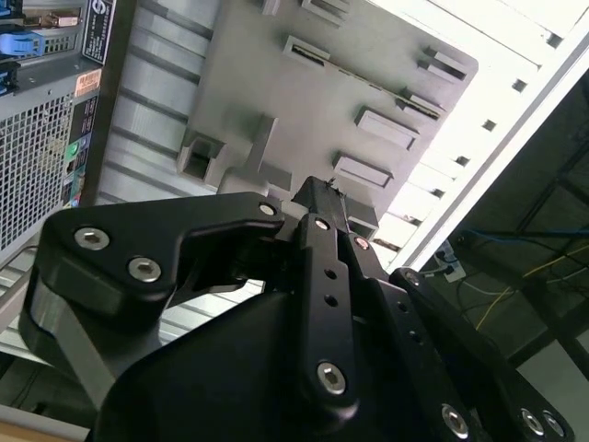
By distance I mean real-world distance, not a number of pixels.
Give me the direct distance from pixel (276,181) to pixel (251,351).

about 27.2 centimetres

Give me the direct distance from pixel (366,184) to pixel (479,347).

about 26.6 centimetres

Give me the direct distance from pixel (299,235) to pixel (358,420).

about 5.7 centimetres

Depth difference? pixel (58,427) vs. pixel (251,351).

about 81.7 centimetres

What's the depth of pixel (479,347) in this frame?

about 9.8 centimetres

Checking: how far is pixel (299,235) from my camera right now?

about 11.2 centimetres

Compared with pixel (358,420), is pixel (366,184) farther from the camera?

yes

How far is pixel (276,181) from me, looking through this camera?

about 33.6 centimetres

